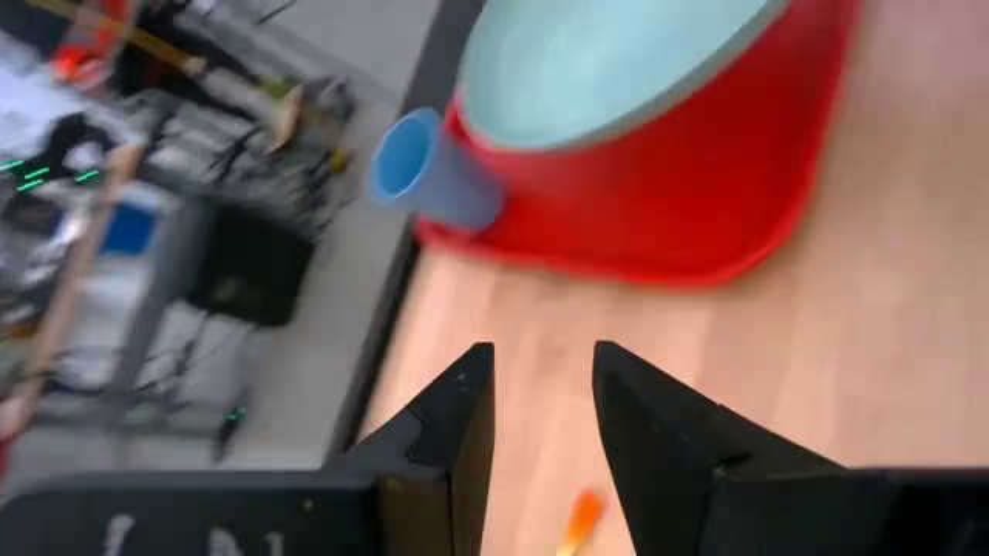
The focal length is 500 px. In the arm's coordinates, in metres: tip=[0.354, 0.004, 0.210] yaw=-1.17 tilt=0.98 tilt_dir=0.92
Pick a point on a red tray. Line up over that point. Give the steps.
Red tray: pixel (598, 233)
Going straight down, the gripper lands at: (764, 462)
Error right in the picture: about -0.080 m
Error up in the picture: about 0.170 m
Picture right, in the arm's axes = (cos(yaw), sin(yaw)) = (cos(-1.17), sin(-1.17)) = (0.390, -0.921)
Picture up, in the arm's axes = (-sin(yaw), cos(yaw)) = (0.921, 0.390)
Move = error right * picture right + error up * picture up = -0.080 * (0.390, -0.921) + 0.170 * (0.921, 0.390) = (0.125, 0.140) m
Target = tip + move = (0.354, 0.004) + (0.125, 0.140) = (0.479, 0.144) m
Distance to move = sqrt(0.125^2 + 0.140^2) = 0.188 m
Lined up before moving (within 0.02 m)? 0.188 >= 0.02, so no
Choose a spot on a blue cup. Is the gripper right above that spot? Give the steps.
Blue cup: pixel (430, 179)
Going straight down, the gripper lands at: (764, 462)
Error right in the picture: about -0.169 m
Error up in the picture: about 0.205 m
Picture right, in the arm's axes = (cos(yaw), sin(yaw)) = (cos(-1.17), sin(-1.17)) = (0.390, -0.921)
Picture up, in the arm's axes = (-sin(yaw), cos(yaw)) = (0.921, 0.390)
Move = error right * picture right + error up * picture up = -0.169 * (0.390, -0.921) + 0.205 * (0.921, 0.390) = (0.123, 0.236) m
Target = tip + move = (0.354, 0.004) + (0.123, 0.236) = (0.477, 0.240) m
Distance to move = sqrt(0.123^2 + 0.236^2) = 0.266 m
Lined up (within 0.02 m)? 0.266 >= 0.02, so no
